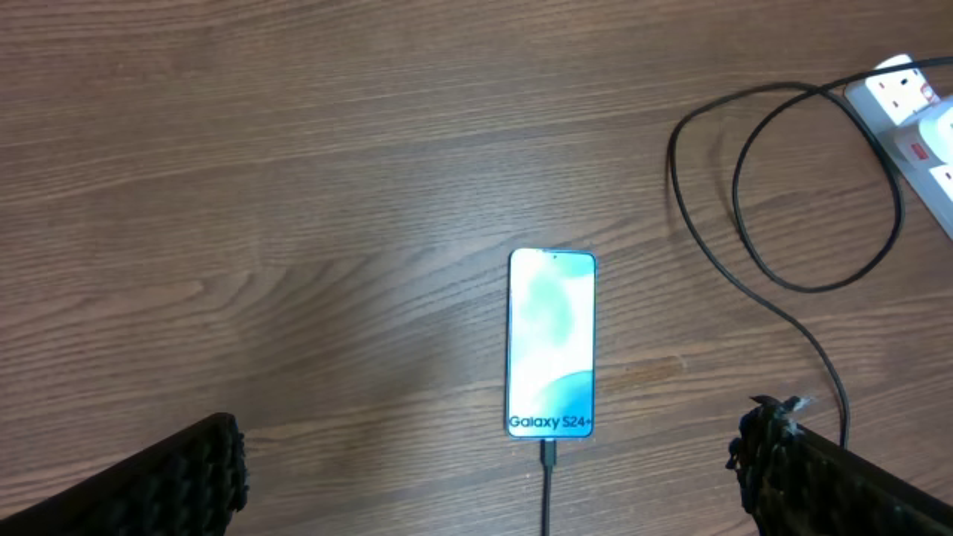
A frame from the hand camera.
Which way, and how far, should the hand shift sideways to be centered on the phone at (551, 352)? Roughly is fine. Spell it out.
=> six centimetres right
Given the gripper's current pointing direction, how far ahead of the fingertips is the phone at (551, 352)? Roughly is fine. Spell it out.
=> twenty-seven centimetres
